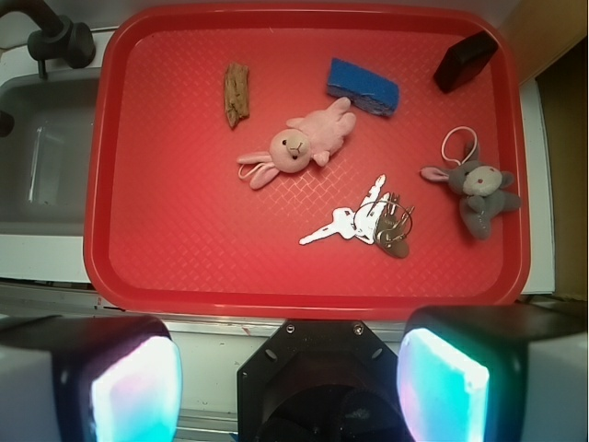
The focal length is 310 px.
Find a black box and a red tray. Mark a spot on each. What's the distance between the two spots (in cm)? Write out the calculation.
Black box: at (465, 62), depth ≈ 24.6 cm
Red tray: at (139, 275), depth ≈ 28.1 cm
Difference across the image ≈ 34.6 cm
Depth difference = 28.1 - 24.6 = 3.5 cm
Straight-line distance = √(difference across the image² + depth difference²) = √(34.6² + 3.5²) = 34.8 cm
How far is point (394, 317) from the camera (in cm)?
26.1
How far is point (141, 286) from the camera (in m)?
0.280
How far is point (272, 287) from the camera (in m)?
0.277
